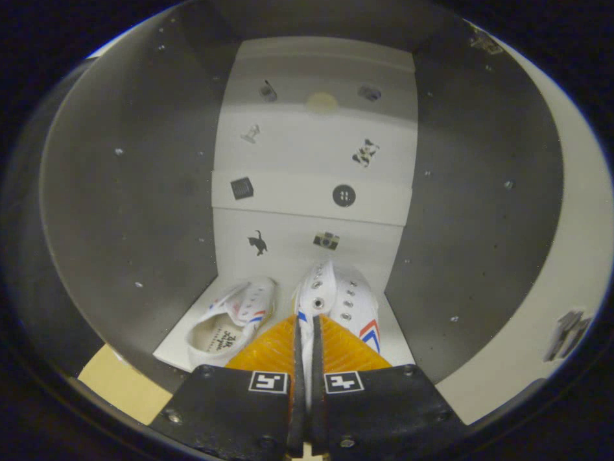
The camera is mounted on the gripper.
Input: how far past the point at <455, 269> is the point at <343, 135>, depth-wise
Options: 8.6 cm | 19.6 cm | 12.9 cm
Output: 12.9 cm
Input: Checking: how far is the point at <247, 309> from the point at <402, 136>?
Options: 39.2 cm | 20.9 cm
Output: 39.2 cm
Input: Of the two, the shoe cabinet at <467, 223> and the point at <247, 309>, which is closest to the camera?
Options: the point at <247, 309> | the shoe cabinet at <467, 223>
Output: the shoe cabinet at <467, 223>
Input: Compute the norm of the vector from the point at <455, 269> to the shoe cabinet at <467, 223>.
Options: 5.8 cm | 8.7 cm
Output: 5.8 cm
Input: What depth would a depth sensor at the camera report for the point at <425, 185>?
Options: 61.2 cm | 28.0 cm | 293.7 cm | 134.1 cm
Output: 28.0 cm
